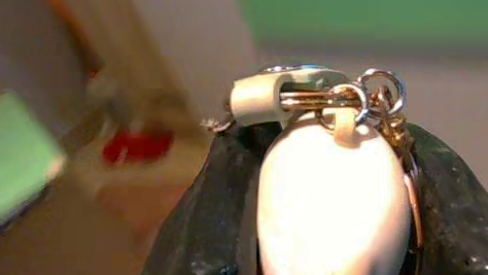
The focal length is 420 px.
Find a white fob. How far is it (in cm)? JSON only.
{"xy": [335, 213], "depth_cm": 6.5}
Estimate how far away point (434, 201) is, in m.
0.065
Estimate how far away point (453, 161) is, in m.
0.072
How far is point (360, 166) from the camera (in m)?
0.071
